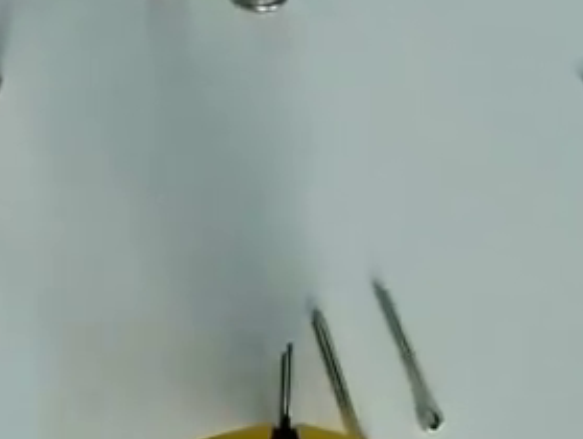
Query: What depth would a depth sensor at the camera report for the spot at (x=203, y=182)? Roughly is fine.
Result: Around 15 cm
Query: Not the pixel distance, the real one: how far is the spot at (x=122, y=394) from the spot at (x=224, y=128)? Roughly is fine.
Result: Around 10 cm
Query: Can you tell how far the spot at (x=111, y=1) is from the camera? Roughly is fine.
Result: Around 18 cm
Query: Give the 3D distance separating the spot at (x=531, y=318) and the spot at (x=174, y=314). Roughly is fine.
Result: Around 13 cm
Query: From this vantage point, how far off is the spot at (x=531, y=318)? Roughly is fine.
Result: Around 15 cm
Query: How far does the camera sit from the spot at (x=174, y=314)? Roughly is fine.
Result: Around 13 cm
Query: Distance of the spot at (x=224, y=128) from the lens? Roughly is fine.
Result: Around 16 cm
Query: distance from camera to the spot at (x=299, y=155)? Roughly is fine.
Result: Around 16 cm
